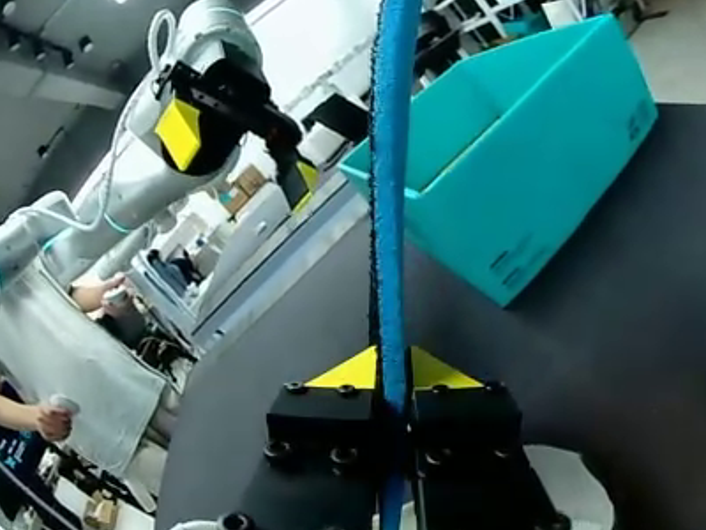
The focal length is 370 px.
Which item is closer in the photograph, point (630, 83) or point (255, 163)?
point (630, 83)

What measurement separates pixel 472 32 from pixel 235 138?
460.7 centimetres

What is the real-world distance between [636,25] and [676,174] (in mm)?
3221

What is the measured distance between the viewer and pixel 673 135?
10.37 inches

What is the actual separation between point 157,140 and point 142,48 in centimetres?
491.9

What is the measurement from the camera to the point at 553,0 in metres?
2.29

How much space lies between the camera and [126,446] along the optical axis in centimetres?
75.3

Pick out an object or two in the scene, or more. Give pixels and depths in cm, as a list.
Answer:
- shoe [585, 506]: 10.1 cm
- insole [396, 115]: 7.0 cm

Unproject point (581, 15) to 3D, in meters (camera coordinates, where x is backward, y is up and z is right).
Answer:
(-2.101, 2.017, 1.854)

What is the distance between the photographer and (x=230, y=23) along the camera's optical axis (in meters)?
0.31

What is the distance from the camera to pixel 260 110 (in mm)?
290

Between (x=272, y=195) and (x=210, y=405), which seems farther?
(x=272, y=195)

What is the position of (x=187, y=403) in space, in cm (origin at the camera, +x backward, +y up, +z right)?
(-76.7, -33.2, -38.8)

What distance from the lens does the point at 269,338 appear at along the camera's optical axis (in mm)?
686

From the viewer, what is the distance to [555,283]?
29.1 cm

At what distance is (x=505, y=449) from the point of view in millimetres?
73

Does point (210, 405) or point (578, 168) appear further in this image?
point (210, 405)

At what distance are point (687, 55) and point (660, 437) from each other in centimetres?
254.1
